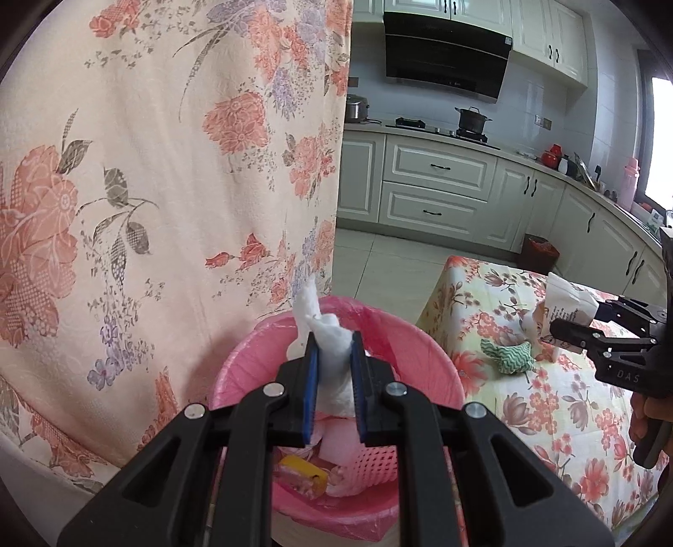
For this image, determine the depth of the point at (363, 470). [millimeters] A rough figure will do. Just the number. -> 238
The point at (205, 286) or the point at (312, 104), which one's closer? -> point at (205, 286)
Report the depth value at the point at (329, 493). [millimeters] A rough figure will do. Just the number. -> 257
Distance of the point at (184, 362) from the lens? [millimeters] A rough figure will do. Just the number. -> 224
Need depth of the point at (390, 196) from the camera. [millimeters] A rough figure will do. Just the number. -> 1662
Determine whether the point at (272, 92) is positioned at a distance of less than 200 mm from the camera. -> no
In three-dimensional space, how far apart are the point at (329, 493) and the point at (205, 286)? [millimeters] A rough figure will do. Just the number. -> 307
